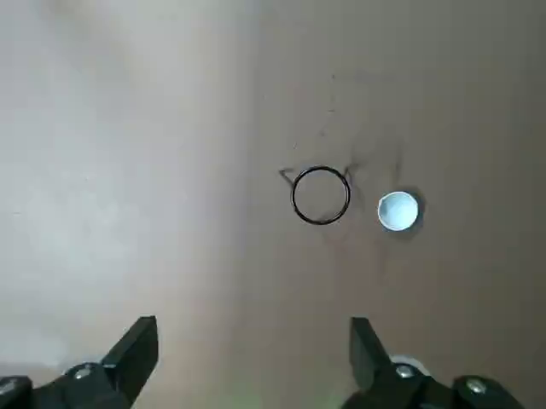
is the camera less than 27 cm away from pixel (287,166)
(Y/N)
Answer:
N.
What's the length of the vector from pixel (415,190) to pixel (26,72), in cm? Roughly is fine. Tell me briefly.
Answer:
The estimated distance from pixel (26,72) to pixel (415,190) is 70 cm.
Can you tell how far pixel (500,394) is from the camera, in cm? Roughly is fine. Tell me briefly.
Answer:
The distance from the camera to pixel (500,394) is 9 cm.
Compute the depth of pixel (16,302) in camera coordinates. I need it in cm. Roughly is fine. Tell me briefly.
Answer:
The photo places pixel (16,302) at a depth of 64 cm.
